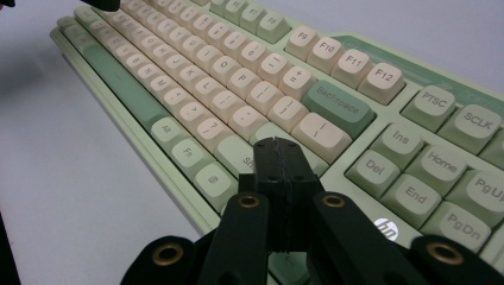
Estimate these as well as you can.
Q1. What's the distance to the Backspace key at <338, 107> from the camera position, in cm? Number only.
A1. 13.5

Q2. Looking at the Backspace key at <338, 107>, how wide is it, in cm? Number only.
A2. 1.7

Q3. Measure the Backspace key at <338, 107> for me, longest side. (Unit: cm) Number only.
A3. 3.7

